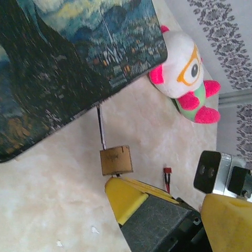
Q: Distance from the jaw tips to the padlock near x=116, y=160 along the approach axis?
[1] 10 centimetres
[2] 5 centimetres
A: [1] 10 centimetres
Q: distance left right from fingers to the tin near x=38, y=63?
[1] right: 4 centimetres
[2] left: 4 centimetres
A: [2] left: 4 centimetres
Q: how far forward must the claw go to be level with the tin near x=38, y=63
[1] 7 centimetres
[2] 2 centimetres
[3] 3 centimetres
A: [1] 7 centimetres
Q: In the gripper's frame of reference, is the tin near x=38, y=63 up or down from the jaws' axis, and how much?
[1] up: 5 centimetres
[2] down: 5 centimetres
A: [1] up: 5 centimetres
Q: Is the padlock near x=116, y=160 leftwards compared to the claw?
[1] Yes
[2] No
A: [2] No
